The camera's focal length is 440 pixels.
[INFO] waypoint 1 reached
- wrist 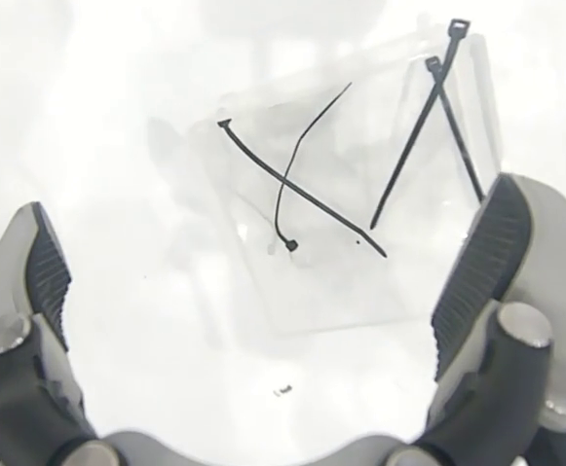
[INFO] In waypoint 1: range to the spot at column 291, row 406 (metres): 0.257
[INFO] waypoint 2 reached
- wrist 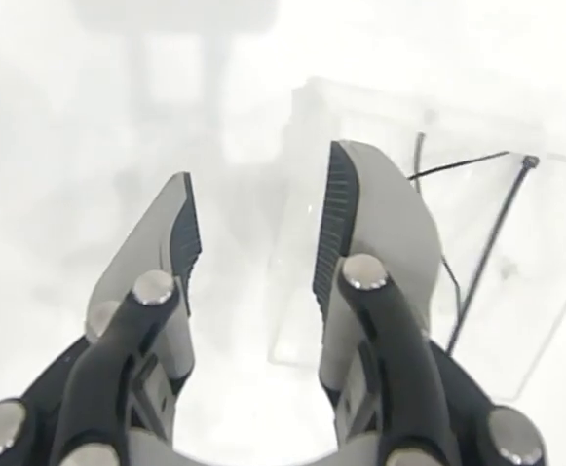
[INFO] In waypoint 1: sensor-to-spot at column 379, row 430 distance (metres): 0.253
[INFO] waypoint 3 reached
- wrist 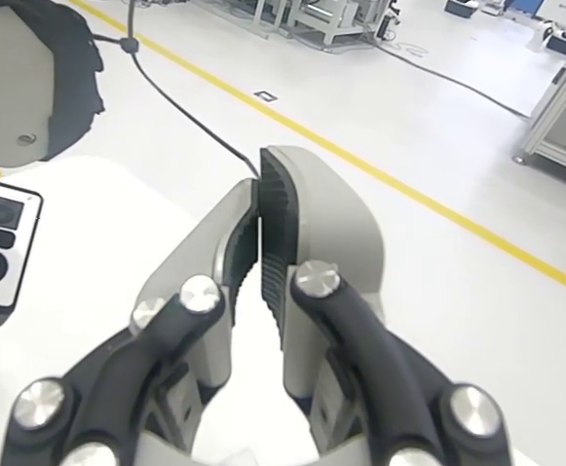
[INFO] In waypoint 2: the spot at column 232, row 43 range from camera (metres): 0.142
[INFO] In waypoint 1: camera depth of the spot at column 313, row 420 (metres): 0.260
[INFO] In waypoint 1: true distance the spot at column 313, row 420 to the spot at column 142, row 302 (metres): 0.116
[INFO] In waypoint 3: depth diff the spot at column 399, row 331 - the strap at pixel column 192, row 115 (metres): -0.671
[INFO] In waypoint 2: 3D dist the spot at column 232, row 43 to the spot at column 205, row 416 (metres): 0.181
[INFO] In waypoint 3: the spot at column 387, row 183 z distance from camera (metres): 2.204
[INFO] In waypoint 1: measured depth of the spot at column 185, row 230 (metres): 0.211
